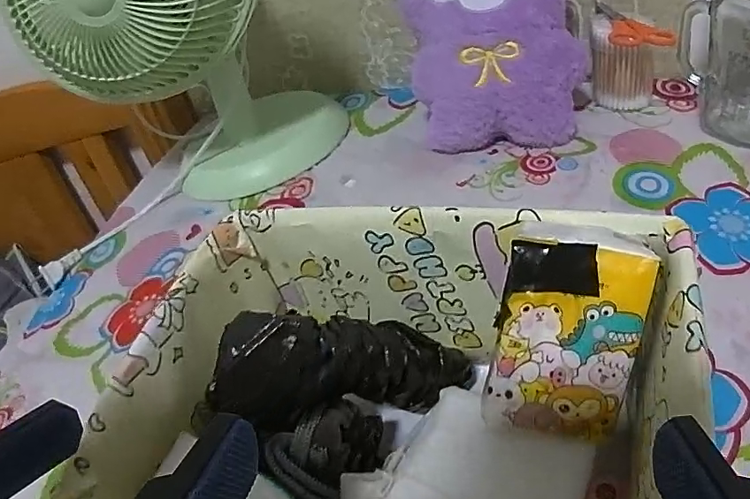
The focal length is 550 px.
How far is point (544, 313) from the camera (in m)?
0.186
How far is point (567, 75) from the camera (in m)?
0.394
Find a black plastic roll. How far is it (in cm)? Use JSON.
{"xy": [326, 359], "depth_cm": 18.9}
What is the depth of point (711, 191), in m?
0.351
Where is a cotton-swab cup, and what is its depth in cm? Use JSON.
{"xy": [623, 58], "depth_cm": 41.4}
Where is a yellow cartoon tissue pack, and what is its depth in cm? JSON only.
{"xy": [574, 341], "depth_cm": 18.4}
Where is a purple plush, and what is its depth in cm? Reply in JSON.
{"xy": [494, 23], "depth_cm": 37.5}
